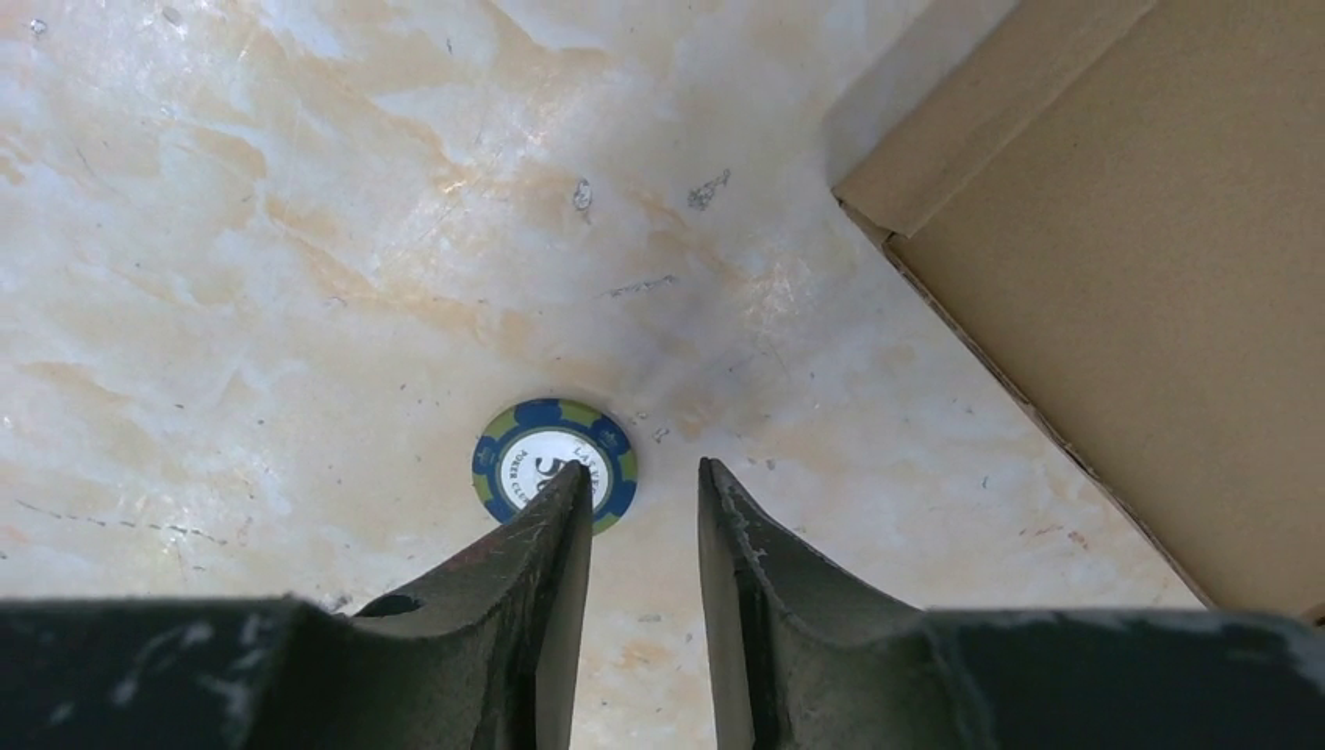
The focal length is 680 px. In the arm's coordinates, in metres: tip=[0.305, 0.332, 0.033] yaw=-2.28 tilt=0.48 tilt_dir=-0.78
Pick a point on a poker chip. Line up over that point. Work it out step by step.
Poker chip: pixel (528, 446)
Spot straight below the gripper: (643, 440)
Error right in the picture ≈ -0.027 m
Error up in the picture ≈ 0.001 m
Picture right, in the arm's axes = (cos(yaw), sin(yaw)) = (cos(-2.28), sin(-2.28)) = (-0.651, -0.759)
Picture up, in the arm's axes = (-sin(yaw), cos(yaw)) = (0.759, -0.651)
Move = error right × picture right + error up × picture up = -0.027 × (-0.651, -0.759) + 0.001 × (0.759, -0.651) = (0.018, 0.020) m
Goal = tip + move = (0.305, 0.332) + (0.018, 0.020) = (0.323, 0.352) m
Distance to move = √(0.018² + 0.020²) = 0.027 m
Lined up already (within 0.02 m)? 0.027 ≥ 0.02, so no
